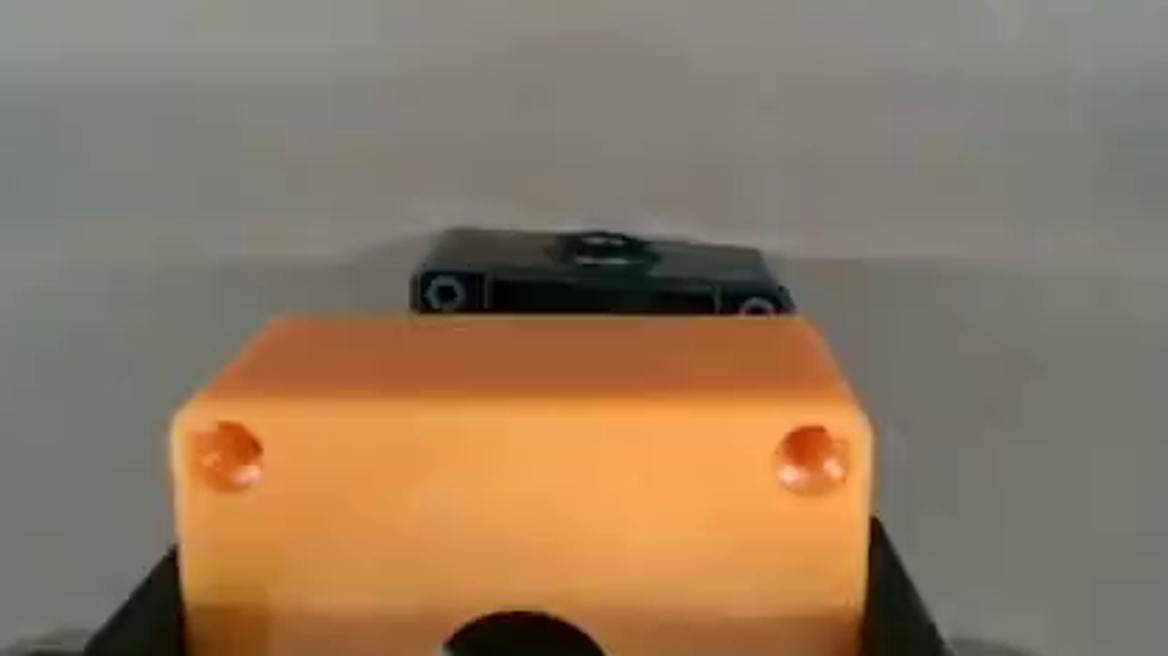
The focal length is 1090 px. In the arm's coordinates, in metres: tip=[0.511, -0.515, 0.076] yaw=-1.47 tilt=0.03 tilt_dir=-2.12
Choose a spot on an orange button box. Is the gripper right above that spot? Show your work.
Orange button box: pixel (522, 542)
Where the gripper would land: (546, 542)
Error right in the image ≈ 0.000 m
Error up in the image ≈ 0.018 m
Image right, in the arm's axes = (cos(yaw), sin(yaw)) = (cos(-1.47), sin(-1.47)) = (0.101, -0.995)
Image up, in the arm's axes = (-sin(yaw), cos(yaw)) = (0.995, 0.101)
Move = error right · image right + error up · image up = 0.000 · (0.101, -0.995) + 0.018 · (0.995, 0.101) = (0.018, 0.002) m
Goal = tip + move = (0.511, -0.515) + (0.018, 0.002) = (0.529, -0.513) m
Distance to move = √(0.018² + 0.002²) = 0.018 m
Lined up (within 0.02 m)? 0.018 < 0.02, so yes
